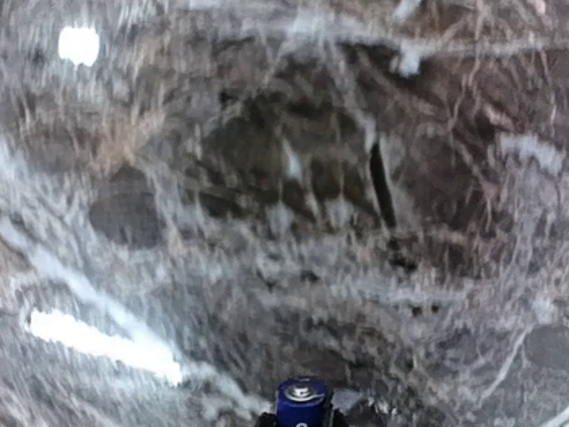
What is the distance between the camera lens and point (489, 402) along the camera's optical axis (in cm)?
9.5

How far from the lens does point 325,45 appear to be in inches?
3.10

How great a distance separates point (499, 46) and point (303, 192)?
0.05m

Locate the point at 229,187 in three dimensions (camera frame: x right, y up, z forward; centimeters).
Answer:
(-1.0, 0.5, 8.5)

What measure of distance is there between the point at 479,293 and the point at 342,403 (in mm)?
38

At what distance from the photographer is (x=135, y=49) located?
0.261 feet

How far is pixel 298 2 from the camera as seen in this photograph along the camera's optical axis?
0.08 meters

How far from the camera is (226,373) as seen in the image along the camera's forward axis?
0.09 metres

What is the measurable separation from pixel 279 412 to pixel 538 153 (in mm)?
73

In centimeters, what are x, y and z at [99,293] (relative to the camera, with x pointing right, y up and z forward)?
(-3.9, -1.7, 9.1)

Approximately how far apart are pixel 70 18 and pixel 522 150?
9.2 centimetres

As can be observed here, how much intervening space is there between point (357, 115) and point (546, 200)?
0.04 metres

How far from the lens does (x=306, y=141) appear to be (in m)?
0.08

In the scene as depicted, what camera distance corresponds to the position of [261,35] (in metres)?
0.08

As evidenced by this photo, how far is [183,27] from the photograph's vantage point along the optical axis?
7.8 cm

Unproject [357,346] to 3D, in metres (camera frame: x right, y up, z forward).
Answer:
(0.015, -0.028, 0.092)

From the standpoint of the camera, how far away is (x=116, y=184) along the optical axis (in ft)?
0.28
